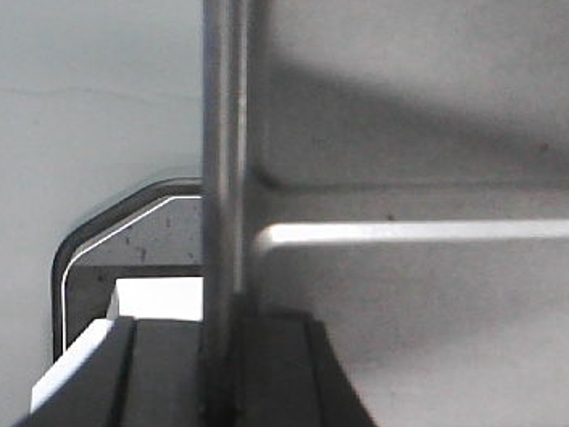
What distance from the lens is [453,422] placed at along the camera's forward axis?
166 millimetres

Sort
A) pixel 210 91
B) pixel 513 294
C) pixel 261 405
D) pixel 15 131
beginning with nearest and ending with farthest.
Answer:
pixel 261 405 < pixel 210 91 < pixel 513 294 < pixel 15 131

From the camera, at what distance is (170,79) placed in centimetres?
110.7

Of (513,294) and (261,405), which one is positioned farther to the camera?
(513,294)

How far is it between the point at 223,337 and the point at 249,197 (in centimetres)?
2.9

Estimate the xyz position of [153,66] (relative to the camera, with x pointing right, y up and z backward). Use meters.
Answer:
(-0.169, 0.190, -1.018)

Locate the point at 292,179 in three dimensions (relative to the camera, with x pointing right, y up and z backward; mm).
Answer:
(1, 6, -140)

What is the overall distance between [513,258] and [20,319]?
94.9 centimetres

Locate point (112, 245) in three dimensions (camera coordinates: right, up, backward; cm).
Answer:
(-19.8, -3.7, -90.1)

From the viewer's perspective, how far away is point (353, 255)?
0.14 m

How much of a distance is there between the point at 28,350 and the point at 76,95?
1.169 feet

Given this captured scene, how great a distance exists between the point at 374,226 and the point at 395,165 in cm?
1.2

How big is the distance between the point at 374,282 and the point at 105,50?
85.6cm

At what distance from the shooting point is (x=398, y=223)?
0.15m

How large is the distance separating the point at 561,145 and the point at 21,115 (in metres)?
0.81

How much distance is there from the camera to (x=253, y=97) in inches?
5.30

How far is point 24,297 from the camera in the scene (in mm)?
1010

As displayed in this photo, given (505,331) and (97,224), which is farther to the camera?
(97,224)

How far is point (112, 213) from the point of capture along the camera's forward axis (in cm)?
89.1

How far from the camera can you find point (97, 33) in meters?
0.94

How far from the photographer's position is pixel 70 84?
0.90 m

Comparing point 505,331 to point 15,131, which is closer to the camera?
point 505,331

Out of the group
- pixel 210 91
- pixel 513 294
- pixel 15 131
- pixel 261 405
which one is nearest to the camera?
pixel 261 405
